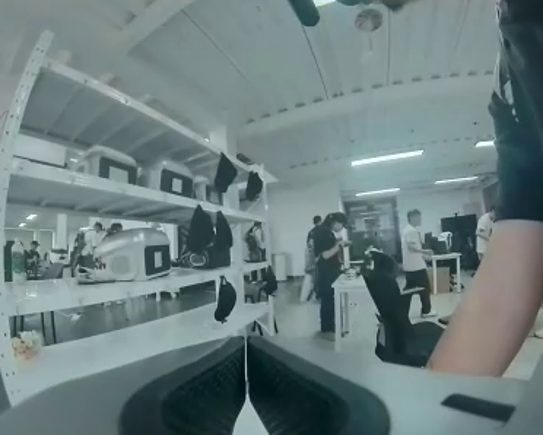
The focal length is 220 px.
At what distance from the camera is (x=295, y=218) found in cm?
573.9

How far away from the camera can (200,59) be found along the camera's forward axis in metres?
1.773

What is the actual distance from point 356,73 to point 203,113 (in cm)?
174.6

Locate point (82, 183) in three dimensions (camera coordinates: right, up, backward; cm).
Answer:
(-67.4, 13.8, -62.1)

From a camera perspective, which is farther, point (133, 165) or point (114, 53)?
point (114, 53)

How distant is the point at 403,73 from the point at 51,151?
6.540 m

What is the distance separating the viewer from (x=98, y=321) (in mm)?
2298

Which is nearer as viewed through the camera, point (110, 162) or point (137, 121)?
point (110, 162)

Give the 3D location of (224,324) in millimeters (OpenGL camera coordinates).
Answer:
(-324, -766, -1431)

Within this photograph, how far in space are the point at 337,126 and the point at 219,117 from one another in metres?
1.799

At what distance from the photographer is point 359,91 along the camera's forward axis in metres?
2.489

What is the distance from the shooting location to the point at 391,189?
18.334ft

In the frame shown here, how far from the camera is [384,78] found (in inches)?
87.94

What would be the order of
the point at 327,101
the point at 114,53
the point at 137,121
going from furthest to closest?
the point at 327,101 → the point at 114,53 → the point at 137,121

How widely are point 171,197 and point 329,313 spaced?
2236 mm

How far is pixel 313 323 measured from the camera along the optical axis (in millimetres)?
2839

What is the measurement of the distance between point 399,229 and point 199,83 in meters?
6.120

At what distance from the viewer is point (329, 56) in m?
1.933

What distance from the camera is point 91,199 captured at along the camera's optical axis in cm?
83.5

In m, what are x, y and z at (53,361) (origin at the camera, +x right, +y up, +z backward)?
(-0.976, -0.655, -0.586)

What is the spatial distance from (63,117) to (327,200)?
5393 mm

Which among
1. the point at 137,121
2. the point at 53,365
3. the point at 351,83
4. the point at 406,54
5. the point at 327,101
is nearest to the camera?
the point at 53,365
